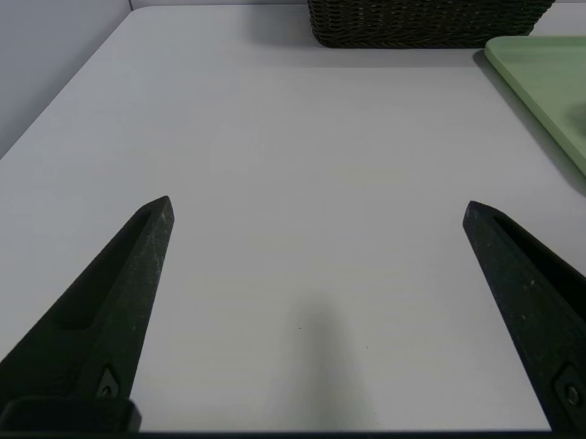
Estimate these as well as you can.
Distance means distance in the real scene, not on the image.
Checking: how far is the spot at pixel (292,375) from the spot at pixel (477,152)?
I'd say 8.7 inches.
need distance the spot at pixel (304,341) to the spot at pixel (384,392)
Best guess: 1.7 inches.
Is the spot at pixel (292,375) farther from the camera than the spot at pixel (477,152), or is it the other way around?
I think the spot at pixel (477,152).
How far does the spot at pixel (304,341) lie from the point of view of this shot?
Around 7.5 inches.
